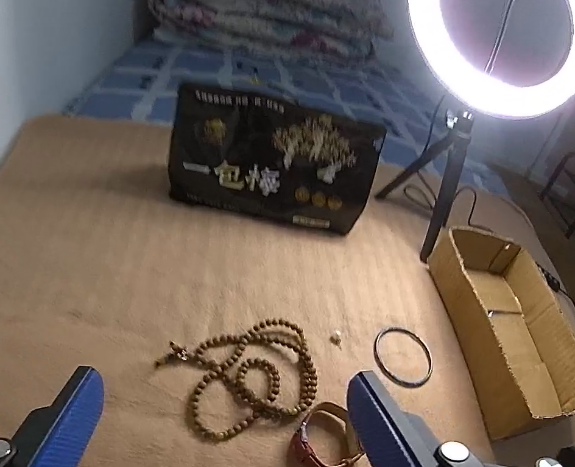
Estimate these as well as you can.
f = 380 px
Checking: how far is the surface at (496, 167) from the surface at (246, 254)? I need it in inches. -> They're about 79.6 inches apart.
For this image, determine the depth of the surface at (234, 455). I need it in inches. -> It's 9.6 inches away.
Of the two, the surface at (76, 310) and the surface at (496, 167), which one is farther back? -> The surface at (496, 167), it's more distant.
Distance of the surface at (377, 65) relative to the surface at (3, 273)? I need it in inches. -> 59.6 inches or so.
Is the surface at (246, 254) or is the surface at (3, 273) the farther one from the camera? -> Farther: the surface at (246, 254)
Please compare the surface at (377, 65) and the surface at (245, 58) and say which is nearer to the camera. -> Should be the surface at (245, 58).
